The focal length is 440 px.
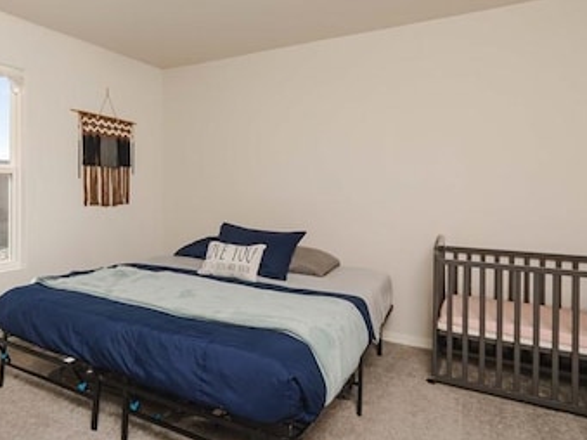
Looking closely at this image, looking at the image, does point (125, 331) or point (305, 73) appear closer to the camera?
point (125, 331)

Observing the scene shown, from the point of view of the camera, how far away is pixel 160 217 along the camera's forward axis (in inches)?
180

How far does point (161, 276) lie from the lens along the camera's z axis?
9.51ft

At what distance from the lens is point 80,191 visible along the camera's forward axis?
3.50 m

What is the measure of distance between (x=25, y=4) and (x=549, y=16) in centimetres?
356

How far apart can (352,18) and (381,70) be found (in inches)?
20.0

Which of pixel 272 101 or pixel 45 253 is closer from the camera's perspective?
pixel 45 253

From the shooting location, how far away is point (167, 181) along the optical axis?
4.55m

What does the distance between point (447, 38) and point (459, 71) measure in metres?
0.27

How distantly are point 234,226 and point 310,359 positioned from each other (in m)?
2.05

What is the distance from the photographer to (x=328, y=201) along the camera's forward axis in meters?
3.90

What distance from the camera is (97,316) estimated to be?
2.11m

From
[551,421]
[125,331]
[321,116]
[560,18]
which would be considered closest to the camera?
[125,331]

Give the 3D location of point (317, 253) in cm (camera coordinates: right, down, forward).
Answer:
(15, 24, 354)

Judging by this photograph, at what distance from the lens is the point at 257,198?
413 centimetres

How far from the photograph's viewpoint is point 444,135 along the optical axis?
3.52 meters

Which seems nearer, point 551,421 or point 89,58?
point 551,421

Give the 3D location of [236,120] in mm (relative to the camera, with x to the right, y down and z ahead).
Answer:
(-577, -974, 4156)

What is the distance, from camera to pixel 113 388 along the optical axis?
2106 mm

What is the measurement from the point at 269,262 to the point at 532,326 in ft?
5.07

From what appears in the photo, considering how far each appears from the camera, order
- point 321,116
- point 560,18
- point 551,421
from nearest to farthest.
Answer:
1. point 551,421
2. point 560,18
3. point 321,116

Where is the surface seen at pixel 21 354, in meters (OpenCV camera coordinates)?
(-1.89, 0.93, 2.83)

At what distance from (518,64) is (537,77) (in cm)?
14
